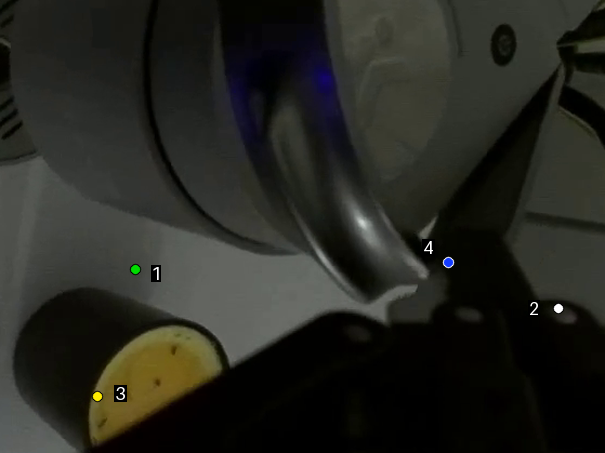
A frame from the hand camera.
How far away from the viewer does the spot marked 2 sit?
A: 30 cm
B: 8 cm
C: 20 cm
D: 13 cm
D

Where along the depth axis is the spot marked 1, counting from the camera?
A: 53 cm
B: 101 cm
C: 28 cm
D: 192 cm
A

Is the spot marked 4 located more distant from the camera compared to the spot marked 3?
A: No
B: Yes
A

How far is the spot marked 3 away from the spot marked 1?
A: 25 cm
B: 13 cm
B

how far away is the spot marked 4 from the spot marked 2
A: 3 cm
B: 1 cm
A

